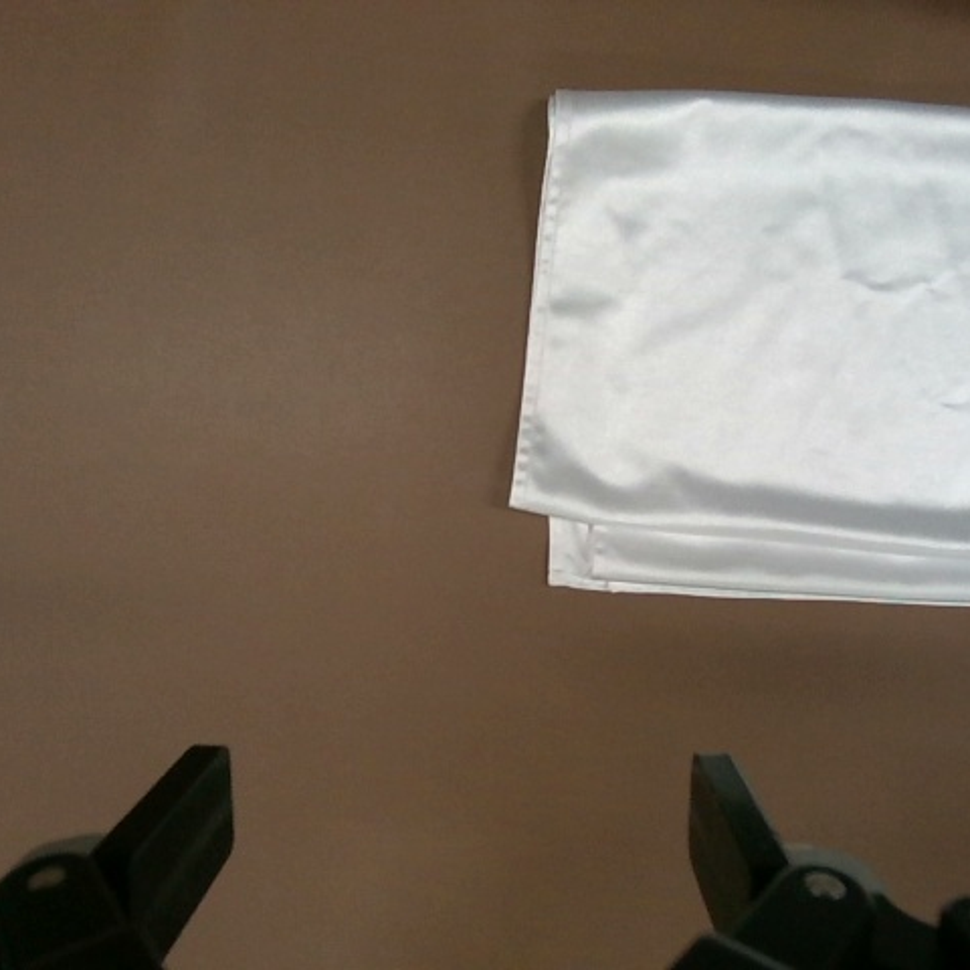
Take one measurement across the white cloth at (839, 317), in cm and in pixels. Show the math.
True size ≈ 35.8 cm
Edge pixels: (829, 597), (848, 102)
Size in the image = √((848 - 829)² + (597 - 102)²) = 495 px
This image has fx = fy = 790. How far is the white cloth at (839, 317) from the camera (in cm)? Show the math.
Depth = focal length · true size / size in the image = 790 · 35.8 / 495 = 57.1 cm
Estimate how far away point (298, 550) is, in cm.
59.1
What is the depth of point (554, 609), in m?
0.59
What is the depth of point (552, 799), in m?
0.60
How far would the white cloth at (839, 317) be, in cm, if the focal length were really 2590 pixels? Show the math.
Depth = focal length · true size / size in the image = 2590 · 35.8 / 495 = 187.3 cm
